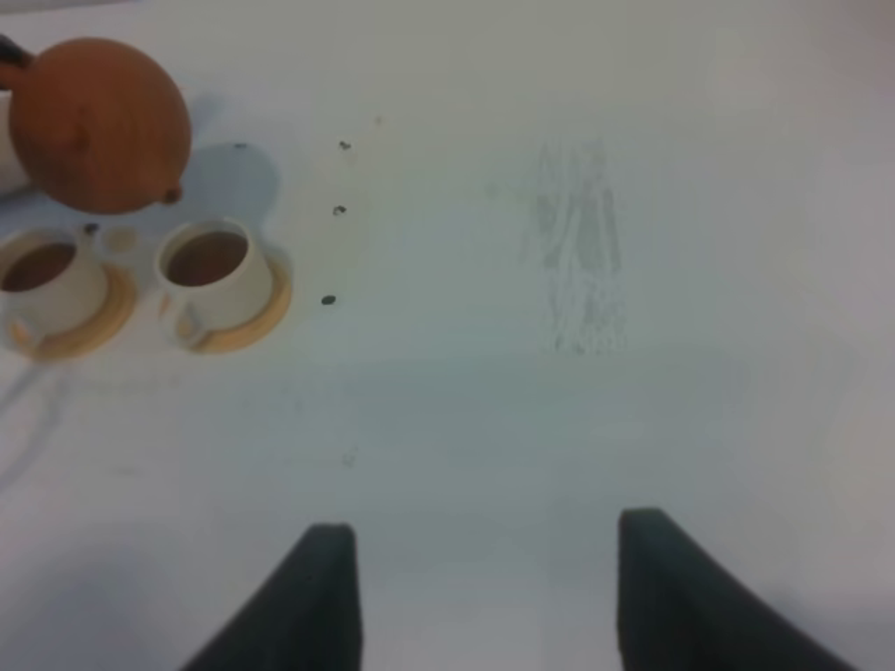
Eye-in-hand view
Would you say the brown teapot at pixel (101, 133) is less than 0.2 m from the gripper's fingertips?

no

